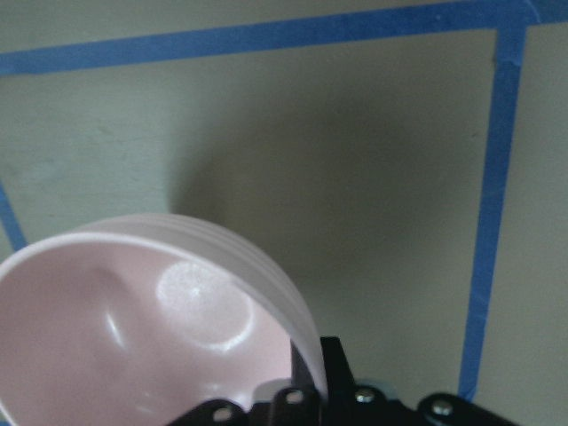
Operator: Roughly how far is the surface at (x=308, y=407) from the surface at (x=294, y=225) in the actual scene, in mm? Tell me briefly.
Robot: Around 99mm.
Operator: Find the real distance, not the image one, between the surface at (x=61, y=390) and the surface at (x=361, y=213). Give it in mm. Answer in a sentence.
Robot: That's roughly 143mm.
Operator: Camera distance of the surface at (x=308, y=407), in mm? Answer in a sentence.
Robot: The depth is 108mm.
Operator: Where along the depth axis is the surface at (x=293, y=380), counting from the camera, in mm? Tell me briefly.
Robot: Roughly 129mm from the viewpoint.
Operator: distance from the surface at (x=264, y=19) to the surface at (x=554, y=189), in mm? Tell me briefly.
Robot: Roughly 141mm in a straight line.
